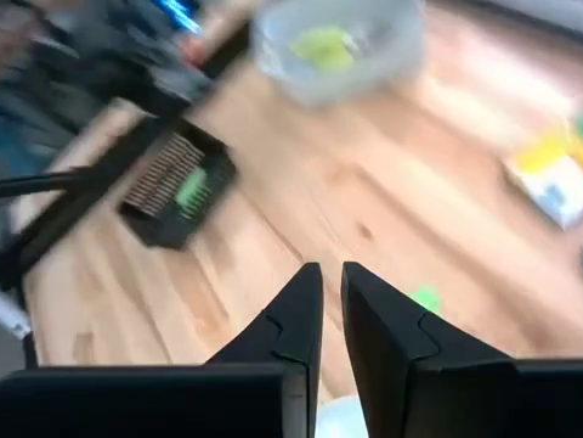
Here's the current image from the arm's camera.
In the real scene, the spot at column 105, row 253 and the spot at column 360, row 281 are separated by 57.7 centimetres, point to point.
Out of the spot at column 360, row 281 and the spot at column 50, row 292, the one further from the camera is the spot at column 50, row 292.
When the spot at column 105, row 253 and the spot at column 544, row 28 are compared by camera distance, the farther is the spot at column 105, row 253.
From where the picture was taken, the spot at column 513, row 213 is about 35.0 centimetres away.
